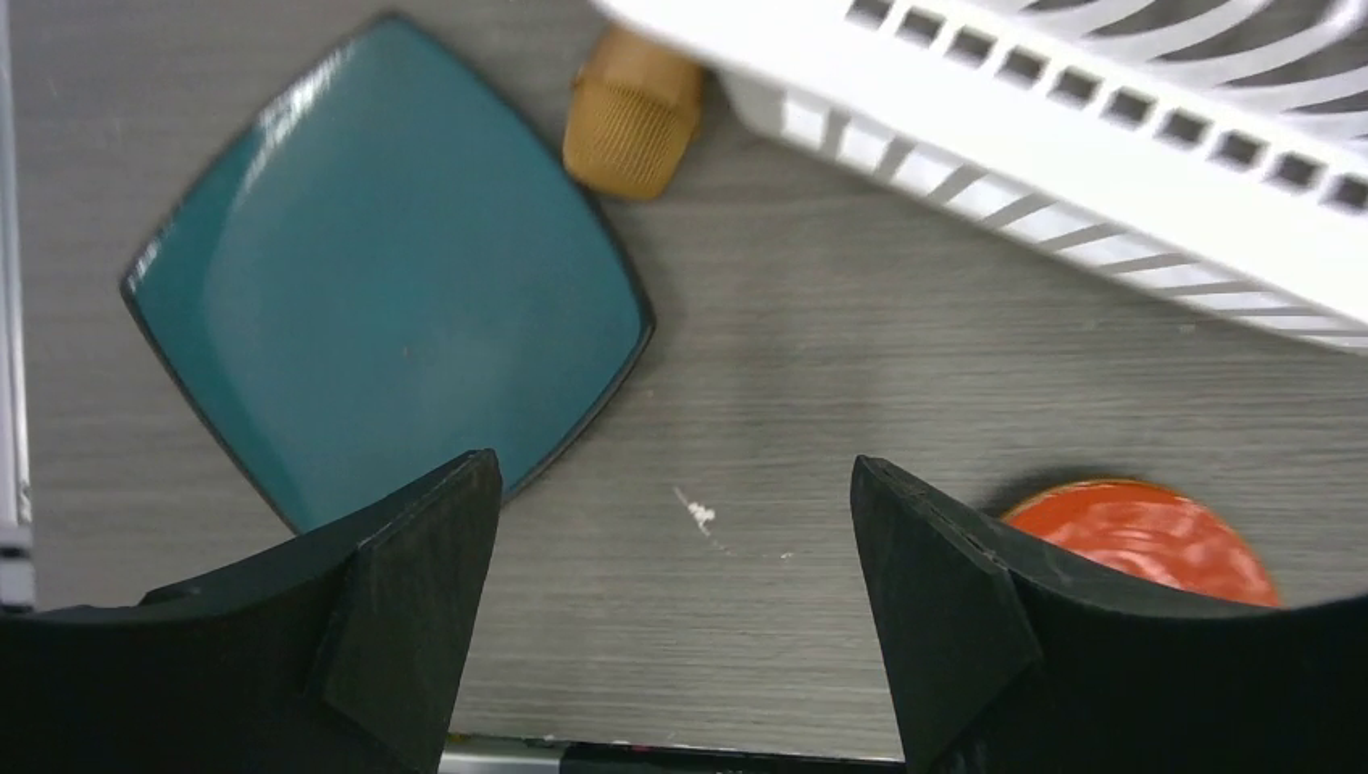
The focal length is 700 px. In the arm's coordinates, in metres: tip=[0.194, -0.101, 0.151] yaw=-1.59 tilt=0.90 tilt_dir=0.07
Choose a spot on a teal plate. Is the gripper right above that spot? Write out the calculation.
Teal plate: at (387, 258)
Spot straight below the gripper: (709, 441)
Gap right in the picture ≈ -0.130 m
Gap up in the picture ≈ 0.075 m
Picture right, in the arm's axes = (cos(yaw), sin(yaw)) = (cos(-1.59), sin(-1.59)) = (-0.019, -1.000)
Picture up, in the arm's axes = (-sin(yaw), cos(yaw)) = (1.000, -0.019)
Move = gap right × picture right + gap up × picture up = -0.130 × (-0.019, -1.000) + 0.075 × (1.000, -0.019) = (0.077, 0.129) m
Goal = tip + move = (0.194, -0.101) + (0.077, 0.129) = (0.271, 0.028) m
Distance to move = √(0.077² + 0.129²) = 0.150 m
Lined up (within 0.02 m)? 0.150 ≥ 0.02, so no
